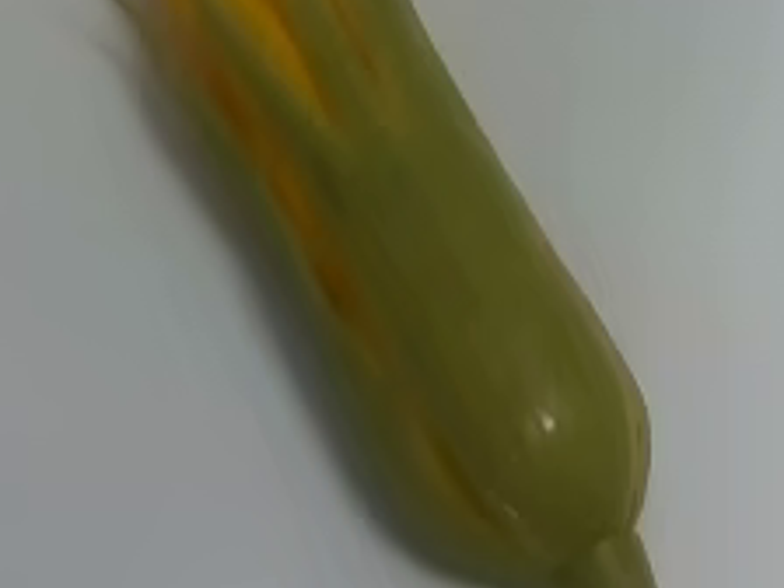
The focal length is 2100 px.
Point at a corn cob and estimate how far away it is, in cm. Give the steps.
Pixel: (393, 229)
Opposite edges: (296, 291), (506, 171)
Size in the image = sqrt((506 - 296)^2 + (291 - 171)^2) = 242 px
Real size ≈ 4.6 cm
Depth = focal length * real size / size in the image = 2100 * 4.6 / 242 = 39.9 cm
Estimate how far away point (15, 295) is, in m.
0.415
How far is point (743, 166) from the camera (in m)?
0.447
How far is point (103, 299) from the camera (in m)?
0.416
